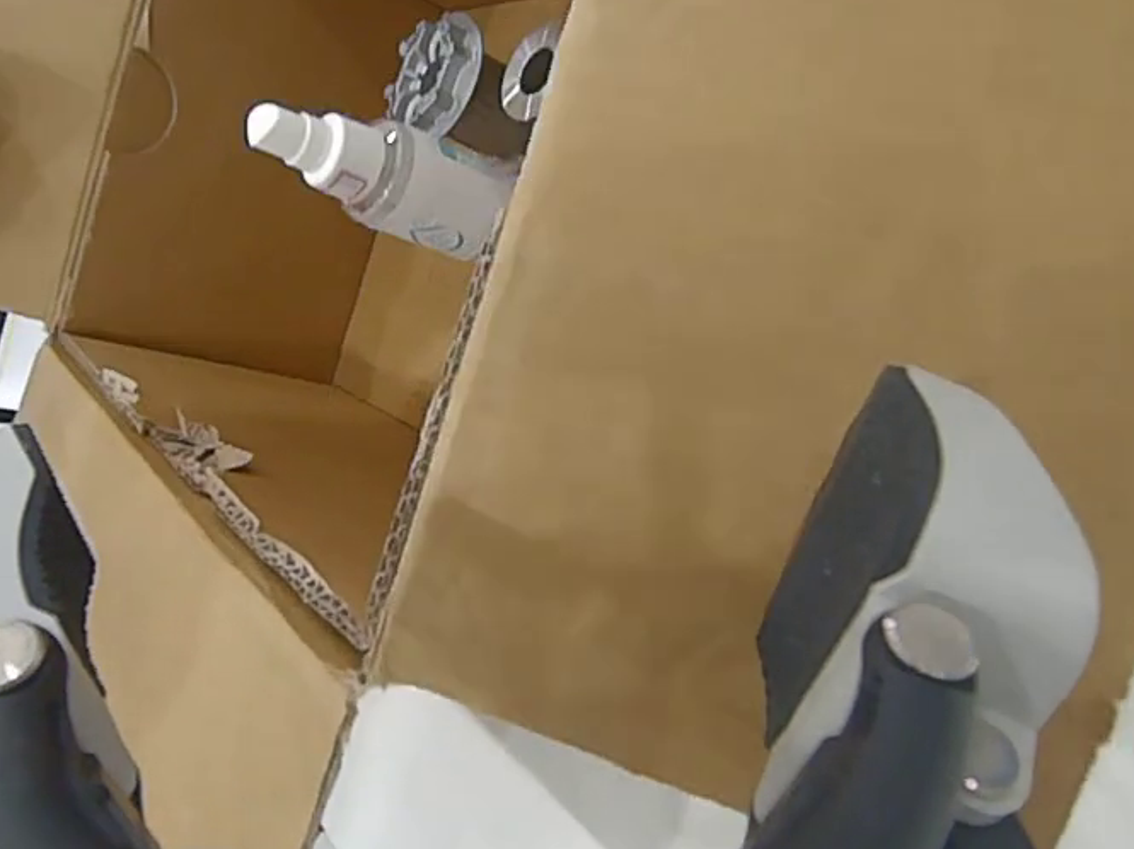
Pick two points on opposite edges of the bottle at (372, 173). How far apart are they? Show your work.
Actual span ~ 4.0 cm
Edge pixels: (356, 222), (391, 120)
Apparent span = sqrt((391 - 356)**2 + (222 - 120)**2) = 108 px
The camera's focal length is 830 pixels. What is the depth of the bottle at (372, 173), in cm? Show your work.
Depth = focal length * actual span / apparent span = 830 * 4.0 / 108 = 30.7 cm
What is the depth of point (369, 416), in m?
0.429
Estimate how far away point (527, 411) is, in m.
0.157
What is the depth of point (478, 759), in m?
0.357
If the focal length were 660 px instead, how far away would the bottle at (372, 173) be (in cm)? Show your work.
Depth = focal length * actual span / apparent span = 660 * 4.0 / 108 = 24.4 cm
